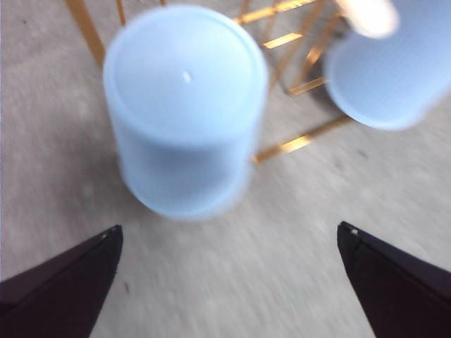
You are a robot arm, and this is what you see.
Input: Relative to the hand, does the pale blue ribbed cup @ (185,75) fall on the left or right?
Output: left
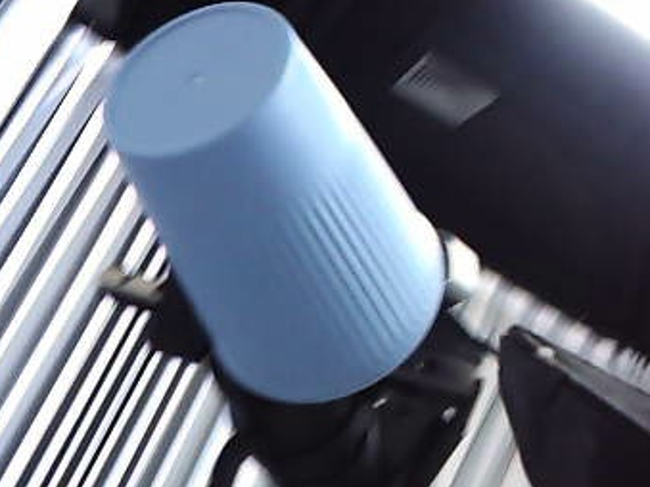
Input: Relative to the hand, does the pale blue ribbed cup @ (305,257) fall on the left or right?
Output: right
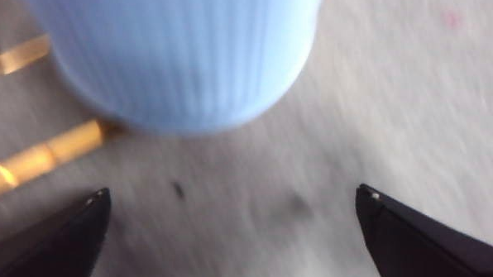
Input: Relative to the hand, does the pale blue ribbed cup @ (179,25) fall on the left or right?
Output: left
